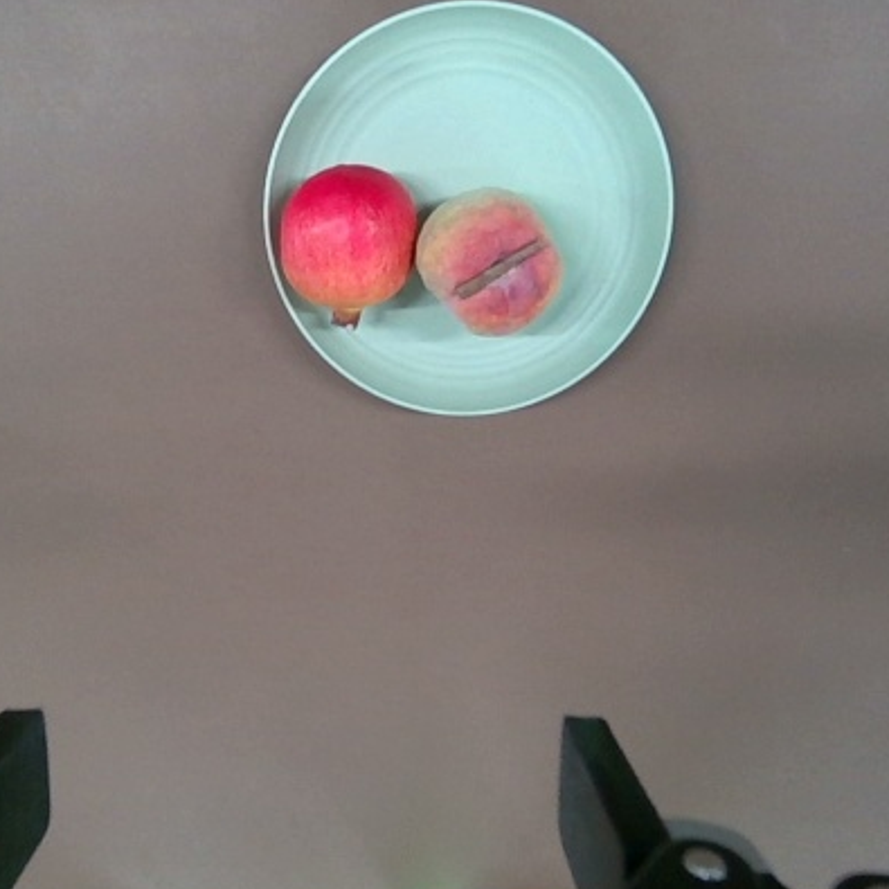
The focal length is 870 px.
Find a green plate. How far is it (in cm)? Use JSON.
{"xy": [458, 97], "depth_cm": 48.5}
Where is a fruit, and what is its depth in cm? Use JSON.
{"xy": [352, 223], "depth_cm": 45.0}
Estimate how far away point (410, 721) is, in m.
0.598
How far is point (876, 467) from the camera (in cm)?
52.1
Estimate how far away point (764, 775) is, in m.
0.581
